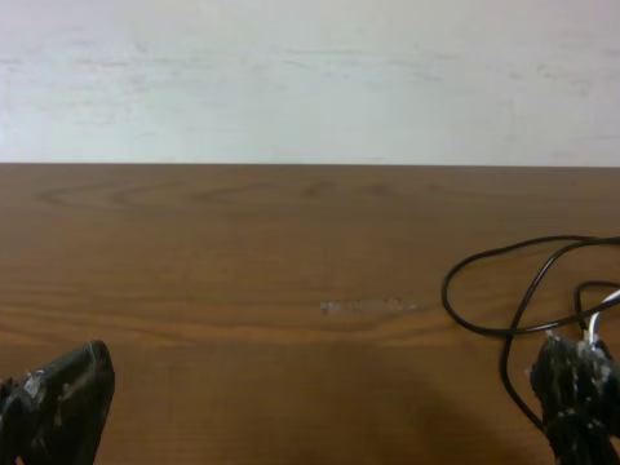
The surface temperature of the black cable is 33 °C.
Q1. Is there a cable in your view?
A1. Yes, there is.

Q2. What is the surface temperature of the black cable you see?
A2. The black cable's surface temperature is 33 °C.

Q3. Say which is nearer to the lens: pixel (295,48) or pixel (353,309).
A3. Pixel (353,309)

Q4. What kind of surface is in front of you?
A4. It is a brown surface with a wood grain.

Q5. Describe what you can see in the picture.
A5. A brown wood-grained surface lies in front of a whitish background, with a looping black cable on the right and dark gripper fingers at the lower corners.

